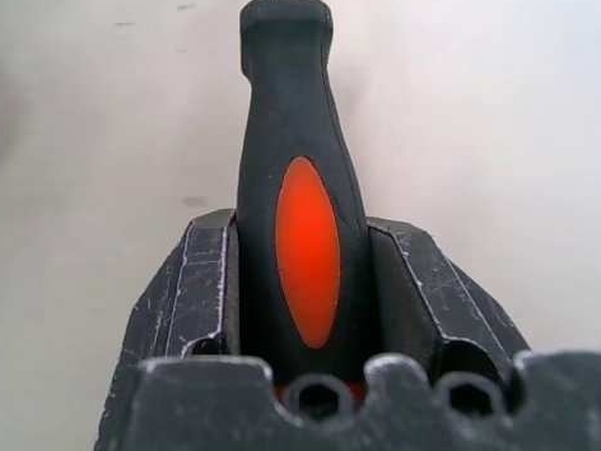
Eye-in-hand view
Operator: hey which is further back, pixel column 288, row 9 or pixel column 408, row 333
Tell me briefly.
Robot: pixel column 288, row 9
Operator: whether the black-handled screwdriver near column 301, row 231 is farther from the viewer than pixel column 394, row 10
Robot: No.
Operator: Give me the range from the camera to pixel column 29, row 101. Tell me briefly.
Robot: Maybe 11.4 centimetres.
Operator: Roughly how far is pixel column 408, row 333 from pixel column 29, row 101 in the actual scene? Tell me briefly.
Robot: About 10.0 centimetres apart.
Operator: How far into the scene is pixel column 256, row 142, counting from the camera? Tell me briefly.
Robot: Somewhere near 8.9 centimetres.
Operator: Please tell me the depth of pixel column 261, row 209 as seen from the camera. Answer in a sentence.
Robot: It's about 8.3 centimetres away.
